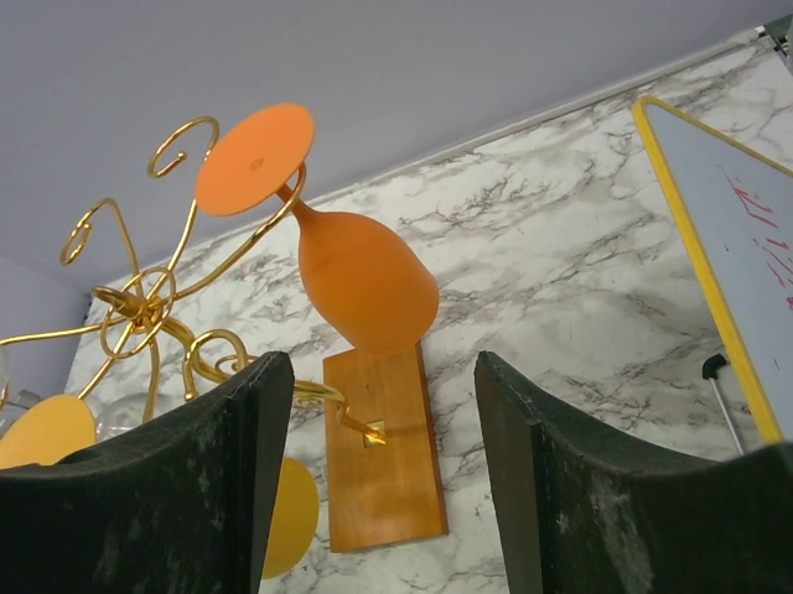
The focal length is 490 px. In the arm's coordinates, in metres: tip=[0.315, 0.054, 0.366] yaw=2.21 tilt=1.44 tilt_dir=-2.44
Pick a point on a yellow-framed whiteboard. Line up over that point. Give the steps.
Yellow-framed whiteboard: at (727, 194)
Spot straight below the gripper: (569, 514)
Error right in the picture ~ 0.149 m
Error up in the picture ~ 0.135 m
Picture right, in the arm's axes = (cos(yaw), sin(yaw)) = (cos(2.21), sin(2.21)) = (-0.597, 0.803)
Picture up, in the arm's axes = (-sin(yaw), cos(yaw)) = (-0.803, -0.597)
Move = error right * picture right + error up * picture up = 0.149 * (-0.597, 0.803) + 0.135 * (-0.803, -0.597) = (-0.197, 0.039) m
Target = tip + move = (0.315, 0.054) + (-0.197, 0.039) = (0.118, 0.093) m
Length of the move = sqrt((-0.197)**2 + 0.039**2) = 0.201 m
Lined up already (within 0.02 m)? 0.201 >= 0.02, so no
